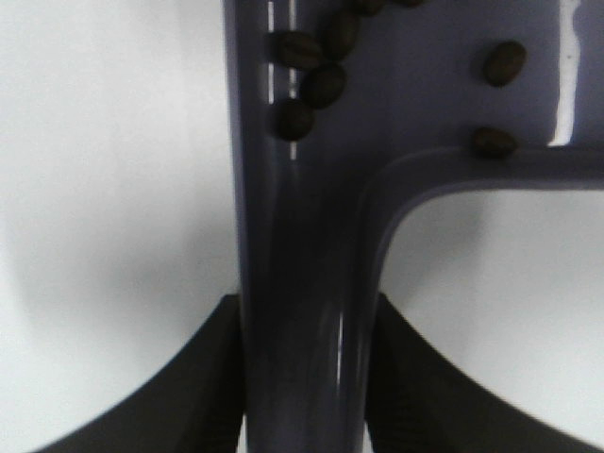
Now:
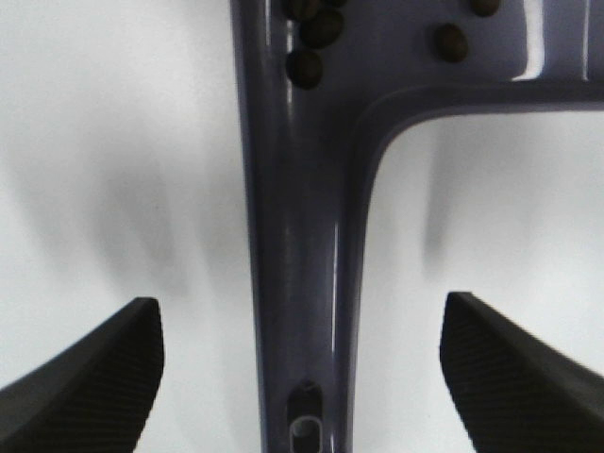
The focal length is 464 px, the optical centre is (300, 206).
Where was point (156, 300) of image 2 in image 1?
on the gripper
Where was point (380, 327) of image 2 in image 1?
out of view
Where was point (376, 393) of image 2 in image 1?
out of view
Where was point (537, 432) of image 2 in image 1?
on the gripper
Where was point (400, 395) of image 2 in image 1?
out of view
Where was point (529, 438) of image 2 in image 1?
on the gripper
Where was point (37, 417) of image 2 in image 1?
on the gripper
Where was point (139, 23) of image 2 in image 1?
out of view
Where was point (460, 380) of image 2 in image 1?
on the gripper
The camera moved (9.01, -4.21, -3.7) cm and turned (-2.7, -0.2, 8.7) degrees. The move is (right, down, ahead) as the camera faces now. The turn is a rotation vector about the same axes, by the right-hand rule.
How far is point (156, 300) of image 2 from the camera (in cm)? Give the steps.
Same point in image 1: it moves with the camera, so can't triangulate
Depth ≈ 11.3 cm
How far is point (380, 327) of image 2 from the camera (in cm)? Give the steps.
Same point in image 1: out of view, so can't triangulate
Depth ≈ 18.4 cm
